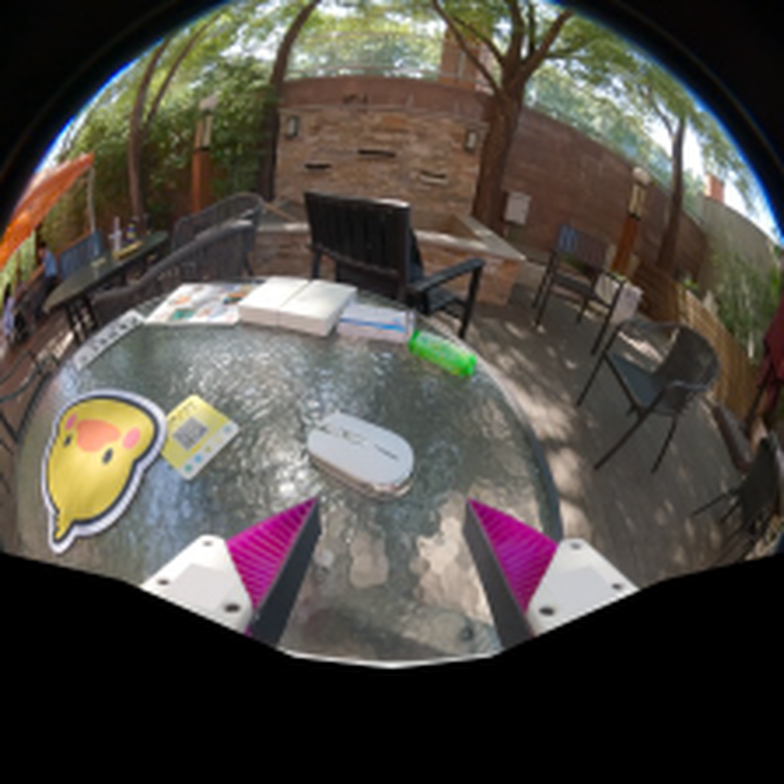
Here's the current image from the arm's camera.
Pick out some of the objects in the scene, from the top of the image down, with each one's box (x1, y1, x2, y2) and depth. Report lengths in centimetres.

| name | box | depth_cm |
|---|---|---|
| black wooden armchair | [304, 192, 483, 336] | 86.6 |
| wicker chair | [172, 192, 262, 252] | 155.8 |
| wicker chair | [91, 220, 256, 326] | 71.9 |
| black wooden armchair | [532, 224, 626, 354] | 197.0 |
| white box | [238, 276, 312, 326] | 41.0 |
| white box | [276, 280, 357, 336] | 41.8 |
| white box | [336, 304, 413, 343] | 42.4 |
| green plastic bottle | [410, 329, 476, 374] | 39.7 |
| yellow card | [161, 396, 238, 480] | 26.5 |
| white oval case | [308, 413, 413, 497] | 25.5 |

